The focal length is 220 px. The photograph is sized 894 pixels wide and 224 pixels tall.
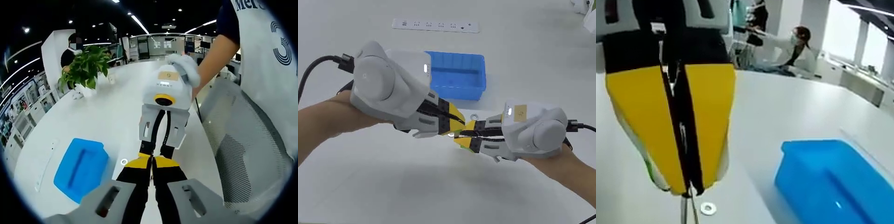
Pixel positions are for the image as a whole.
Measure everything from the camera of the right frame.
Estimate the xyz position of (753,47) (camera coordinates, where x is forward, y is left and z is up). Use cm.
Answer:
(231.5, -11.3, 71.3)

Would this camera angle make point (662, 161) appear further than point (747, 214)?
No

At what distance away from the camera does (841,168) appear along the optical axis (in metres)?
0.285

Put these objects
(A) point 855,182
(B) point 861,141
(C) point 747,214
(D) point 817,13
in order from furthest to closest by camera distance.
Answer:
1. (D) point 817,13
2. (B) point 861,141
3. (A) point 855,182
4. (C) point 747,214

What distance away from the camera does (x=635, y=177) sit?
0.204m

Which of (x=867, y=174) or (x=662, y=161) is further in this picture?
(x=867, y=174)

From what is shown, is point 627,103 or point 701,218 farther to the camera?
point 701,218

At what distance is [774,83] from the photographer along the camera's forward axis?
732mm

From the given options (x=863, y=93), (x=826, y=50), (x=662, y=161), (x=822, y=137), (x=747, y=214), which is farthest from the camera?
(x=826, y=50)

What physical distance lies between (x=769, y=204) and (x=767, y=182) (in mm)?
35

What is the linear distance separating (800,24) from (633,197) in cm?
429.0

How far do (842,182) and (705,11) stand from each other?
28.2cm

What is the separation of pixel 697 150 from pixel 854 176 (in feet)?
0.881

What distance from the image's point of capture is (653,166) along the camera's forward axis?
63mm

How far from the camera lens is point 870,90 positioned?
2.991 metres

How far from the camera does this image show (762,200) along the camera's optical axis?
0.729 feet

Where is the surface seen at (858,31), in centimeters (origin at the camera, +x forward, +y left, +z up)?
(510.1, -326.2, 231.7)

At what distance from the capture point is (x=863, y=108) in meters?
0.805

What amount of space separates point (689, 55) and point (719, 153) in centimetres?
4.2

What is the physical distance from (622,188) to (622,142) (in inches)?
3.67

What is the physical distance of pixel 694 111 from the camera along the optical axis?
75 millimetres

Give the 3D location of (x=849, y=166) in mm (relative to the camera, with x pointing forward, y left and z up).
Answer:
(275, -153, -69)

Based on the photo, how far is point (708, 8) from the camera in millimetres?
101
